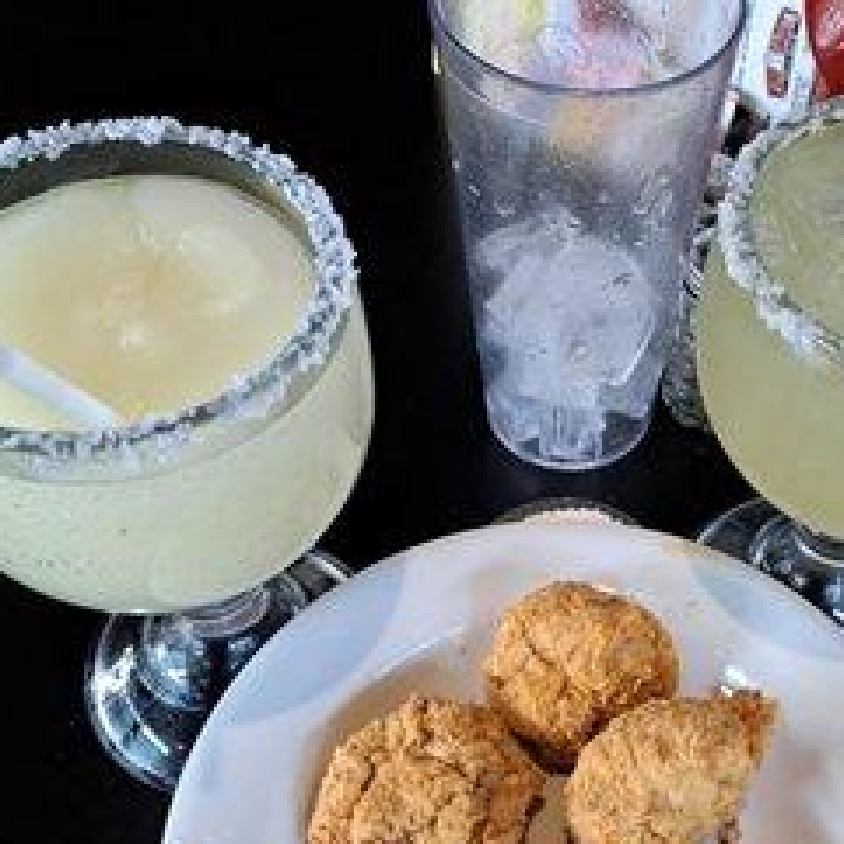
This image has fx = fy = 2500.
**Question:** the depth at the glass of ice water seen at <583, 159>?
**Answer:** 0.719 m.

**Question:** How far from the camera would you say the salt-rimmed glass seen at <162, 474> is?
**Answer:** Approximately 0.617 m.

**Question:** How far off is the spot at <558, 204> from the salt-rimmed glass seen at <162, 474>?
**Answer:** Approximately 0.178 m.

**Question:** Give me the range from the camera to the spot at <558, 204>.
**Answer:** It's 0.742 m away.

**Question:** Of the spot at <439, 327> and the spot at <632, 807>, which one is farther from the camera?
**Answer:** Looks like the spot at <439, 327>.

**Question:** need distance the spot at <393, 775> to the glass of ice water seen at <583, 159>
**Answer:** Straight line: 0.189 m.

